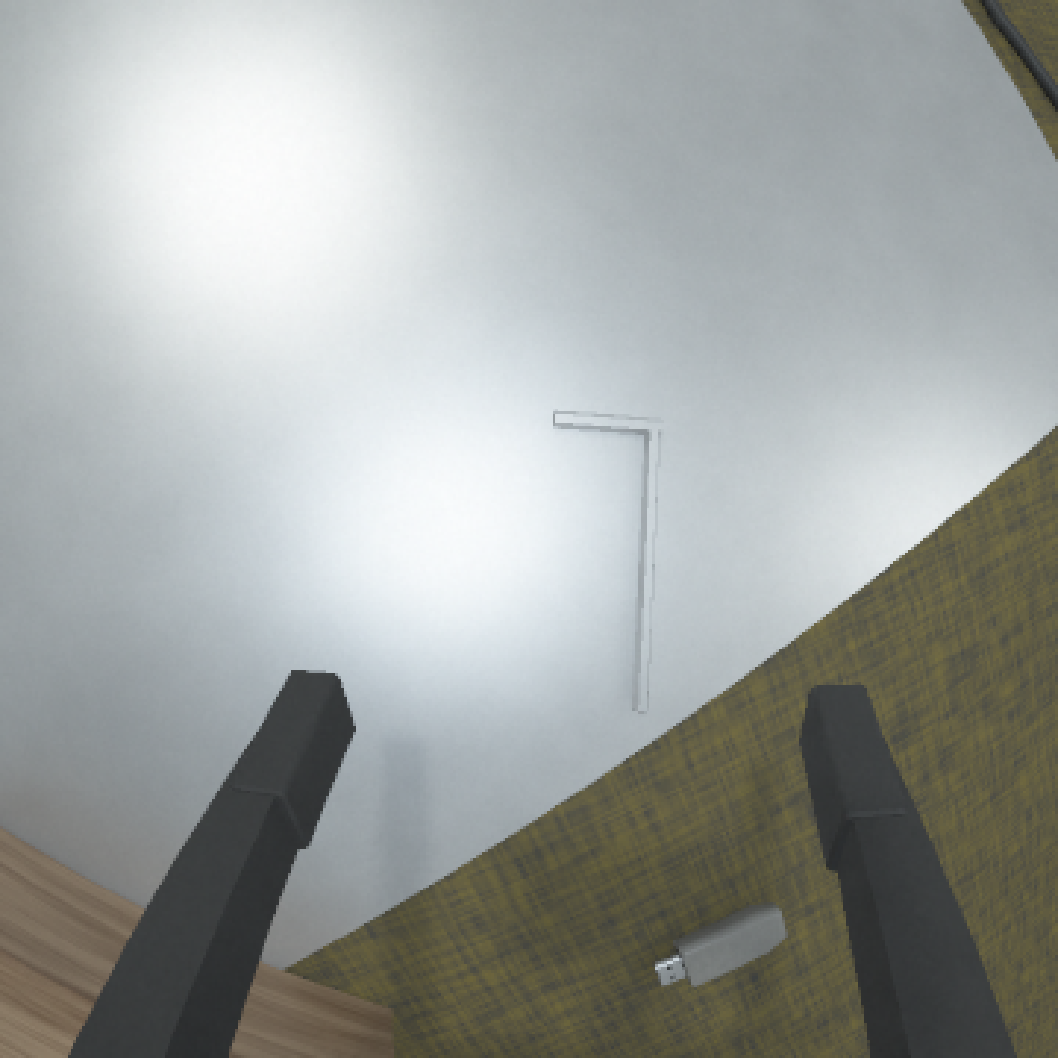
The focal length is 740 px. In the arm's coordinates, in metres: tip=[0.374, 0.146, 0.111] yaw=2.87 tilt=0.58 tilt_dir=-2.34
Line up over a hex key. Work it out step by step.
Hex key: pixel (648, 527)
Going straight down, the gripper lands at: (520, 651)
Gap right in the image ≈ 0.028 m
Gap up in the image ≈ 0.027 m
Image right, in the arm's axes = (cos(yaw), sin(yaw)) = (cos(2.87), sin(2.87)) = (-0.963, 0.268)
Image up, in the arm's axes = (-sin(yaw), cos(yaw)) = (-0.268, -0.963)
Move = gap right × image right + gap up × image up = 0.028 × (-0.963, 0.268) + 0.027 × (-0.268, -0.963) = (-0.034, -0.018) m
New position = tip + move = (0.374, 0.146) + (-0.034, -0.018) = (0.340, 0.128) m
Distance to move = √((-0.034)² + (-0.018)²) = 0.038 m
Lined up before the move (within 0.02 m)? 0.038 ≥ 0.02, so no
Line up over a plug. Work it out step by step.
Plug: pixel (724, 944)
Going straight down, the gripper lands at: (520, 651)
Gap right in the image ≈ 0.049 m
Gap up in the image ≈ -0.081 m
Image right, in the arm's axes = (cos(yaw), sin(yaw)) = (cos(2.87), sin(2.87)) = (-0.963, 0.268)
Image up, in the arm's axes = (-sin(yaw), cos(yaw)) = (-0.268, -0.963)
Move = gap right × image right + gap up × image up = 0.049 × (-0.963, 0.268) + (-0.081) × (-0.268, -0.963) = (-0.025, 0.091) m
New position = tip + move = (0.374, 0.146) + (-0.025, 0.091) = (0.349, 0.237) m
Distance to move = √((-0.025)² + 0.091²) = 0.094 m
Lined up before the move (within 0.02 m)? 0.094 ≥ 0.02, so no
